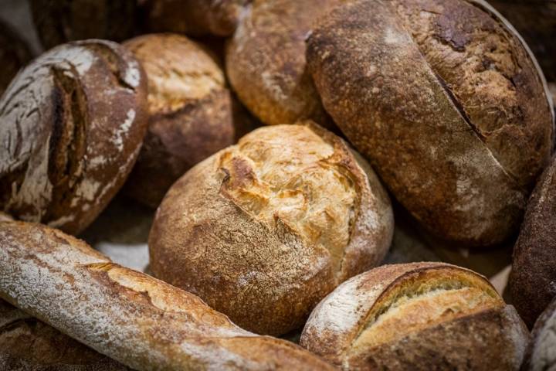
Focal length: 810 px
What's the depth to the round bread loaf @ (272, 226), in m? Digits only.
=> 0.653
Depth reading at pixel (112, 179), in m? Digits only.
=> 0.737
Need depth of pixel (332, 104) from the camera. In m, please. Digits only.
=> 0.699
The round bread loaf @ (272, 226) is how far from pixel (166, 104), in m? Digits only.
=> 0.193
